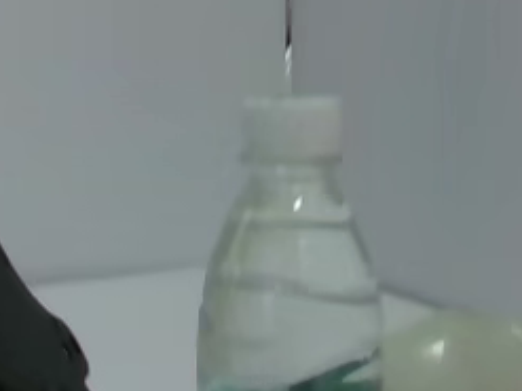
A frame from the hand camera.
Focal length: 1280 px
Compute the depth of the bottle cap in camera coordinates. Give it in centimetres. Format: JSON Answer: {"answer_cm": 39.2}
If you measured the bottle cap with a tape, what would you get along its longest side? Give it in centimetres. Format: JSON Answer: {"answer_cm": 3.0}
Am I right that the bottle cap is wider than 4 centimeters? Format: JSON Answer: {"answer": false}
